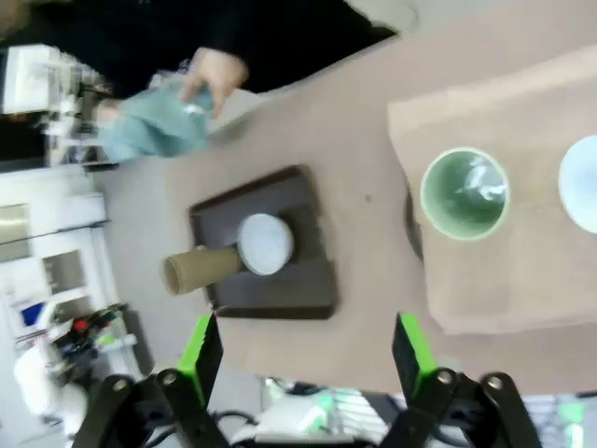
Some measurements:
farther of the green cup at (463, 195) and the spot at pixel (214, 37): The spot at pixel (214, 37).
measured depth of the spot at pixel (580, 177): 11.6in.
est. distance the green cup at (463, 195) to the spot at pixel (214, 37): 17.6in.
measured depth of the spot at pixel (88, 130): 98.9in.
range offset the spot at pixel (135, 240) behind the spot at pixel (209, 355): 124.0in.
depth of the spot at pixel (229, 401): 90.0in.
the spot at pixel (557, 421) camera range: 18.9in.
